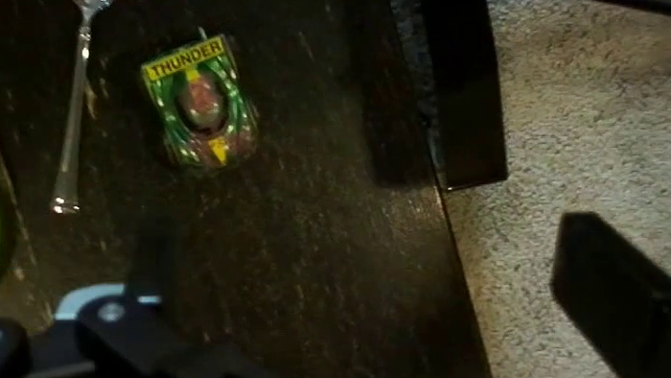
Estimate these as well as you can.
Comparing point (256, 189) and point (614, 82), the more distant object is point (614, 82).
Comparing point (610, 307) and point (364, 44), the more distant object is point (364, 44).
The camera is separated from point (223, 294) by 18 in.
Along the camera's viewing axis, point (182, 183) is 17 in out.
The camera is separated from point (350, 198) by 18 in.
